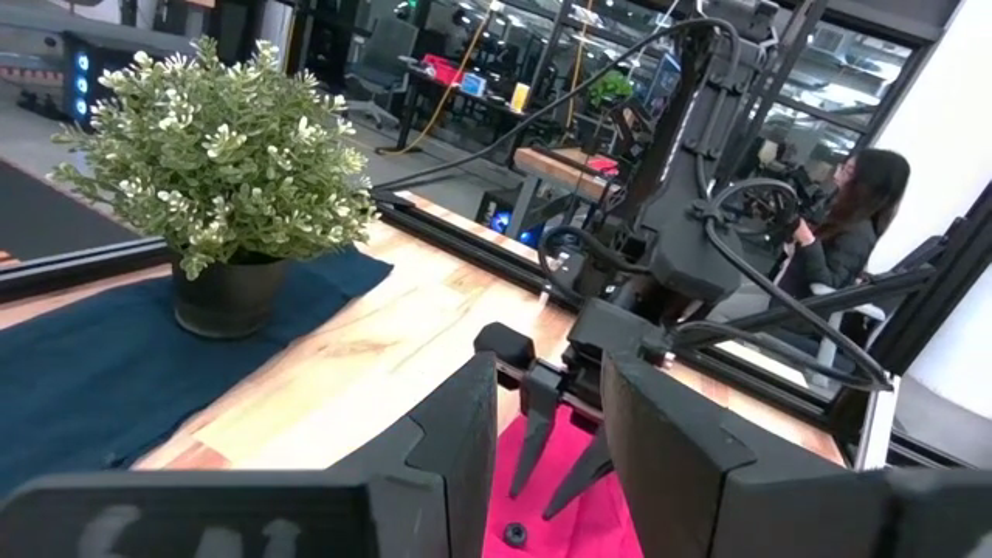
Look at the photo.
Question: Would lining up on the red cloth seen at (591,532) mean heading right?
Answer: yes

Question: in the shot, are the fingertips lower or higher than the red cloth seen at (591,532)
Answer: higher

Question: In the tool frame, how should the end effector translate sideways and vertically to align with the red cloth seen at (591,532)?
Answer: 55 millimetres to the right; 241 millimetres down

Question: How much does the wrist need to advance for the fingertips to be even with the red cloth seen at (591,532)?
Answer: about 186 millimetres

